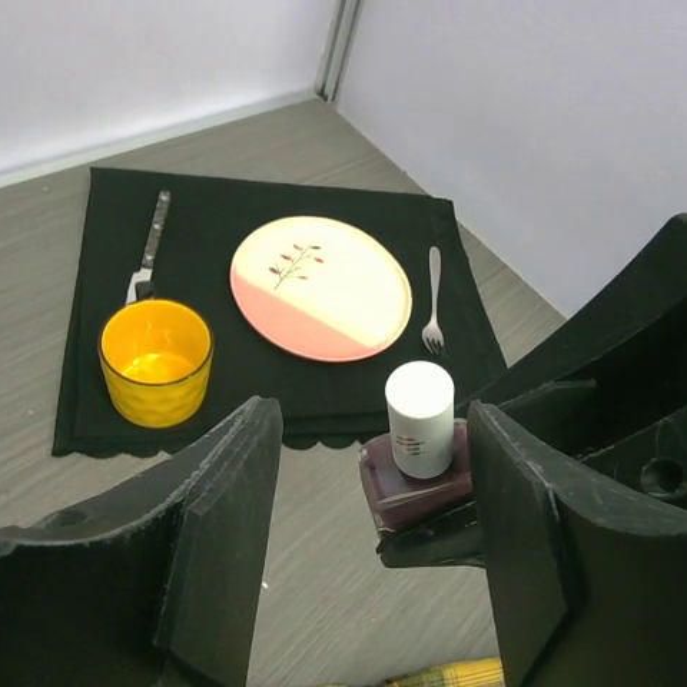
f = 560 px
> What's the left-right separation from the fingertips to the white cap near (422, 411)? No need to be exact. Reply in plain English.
Taken left-right from the claw, the white cap near (422, 411) is located 1 cm right.
